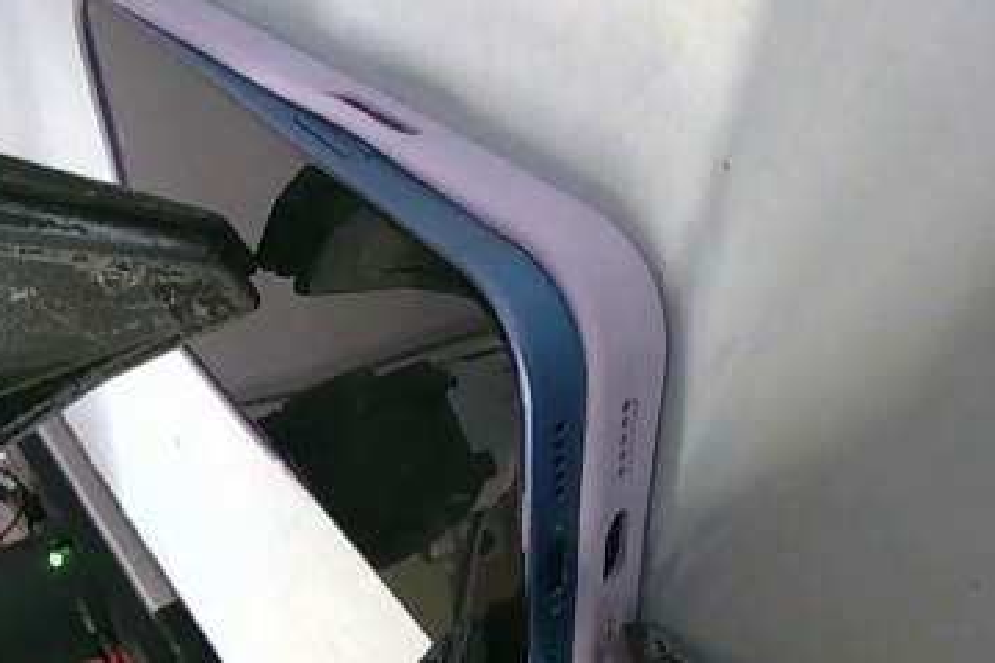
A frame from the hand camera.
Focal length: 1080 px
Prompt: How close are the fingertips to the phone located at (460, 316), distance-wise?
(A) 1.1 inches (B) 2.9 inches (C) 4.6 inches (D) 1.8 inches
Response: D

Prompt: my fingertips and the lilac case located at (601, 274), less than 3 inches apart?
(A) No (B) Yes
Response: B

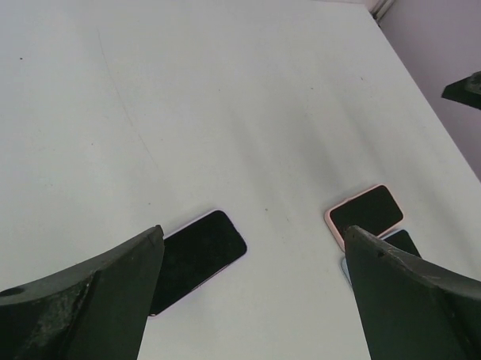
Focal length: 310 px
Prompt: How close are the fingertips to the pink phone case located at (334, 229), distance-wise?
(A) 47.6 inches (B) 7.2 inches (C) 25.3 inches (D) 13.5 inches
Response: D

